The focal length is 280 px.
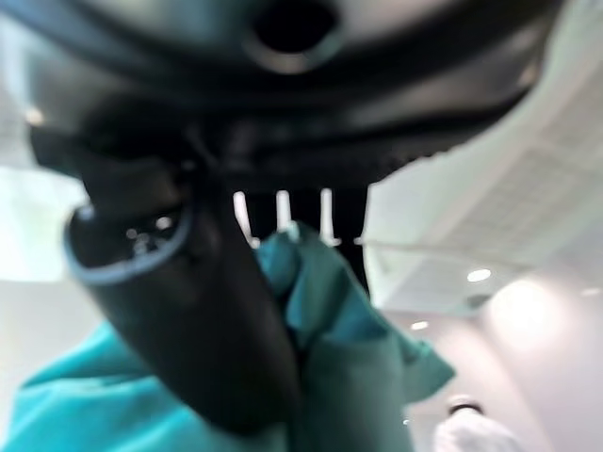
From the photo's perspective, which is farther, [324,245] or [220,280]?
[324,245]

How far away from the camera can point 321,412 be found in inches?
3.18

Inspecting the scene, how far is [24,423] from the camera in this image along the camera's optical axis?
71 mm

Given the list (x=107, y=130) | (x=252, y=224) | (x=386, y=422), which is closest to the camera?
(x=107, y=130)

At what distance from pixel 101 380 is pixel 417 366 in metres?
0.10

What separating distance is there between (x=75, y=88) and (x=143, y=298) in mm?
38

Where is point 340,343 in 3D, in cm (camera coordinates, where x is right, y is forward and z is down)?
(1.2, 8.6, 3.1)

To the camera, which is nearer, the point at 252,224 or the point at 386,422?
the point at 386,422

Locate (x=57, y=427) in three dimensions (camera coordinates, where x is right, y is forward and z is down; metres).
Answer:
(-0.059, 0.071, 0.046)

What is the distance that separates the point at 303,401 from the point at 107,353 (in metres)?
0.06

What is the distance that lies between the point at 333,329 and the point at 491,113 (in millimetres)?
68

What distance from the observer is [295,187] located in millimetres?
81

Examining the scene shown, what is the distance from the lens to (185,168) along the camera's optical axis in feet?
0.20

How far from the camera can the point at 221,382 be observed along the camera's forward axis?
0.229 ft

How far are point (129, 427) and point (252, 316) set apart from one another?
0.145 feet

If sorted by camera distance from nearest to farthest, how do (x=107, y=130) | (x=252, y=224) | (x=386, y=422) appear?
(x=107, y=130), (x=386, y=422), (x=252, y=224)

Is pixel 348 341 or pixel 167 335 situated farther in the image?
pixel 348 341

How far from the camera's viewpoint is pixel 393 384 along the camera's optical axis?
8.6cm

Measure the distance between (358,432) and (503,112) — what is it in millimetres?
85

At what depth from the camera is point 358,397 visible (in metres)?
0.08

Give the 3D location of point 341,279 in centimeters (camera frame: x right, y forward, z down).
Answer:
(1.3, 9.5, 1.4)

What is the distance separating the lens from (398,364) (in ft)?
0.30

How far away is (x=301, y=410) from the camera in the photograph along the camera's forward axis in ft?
0.27
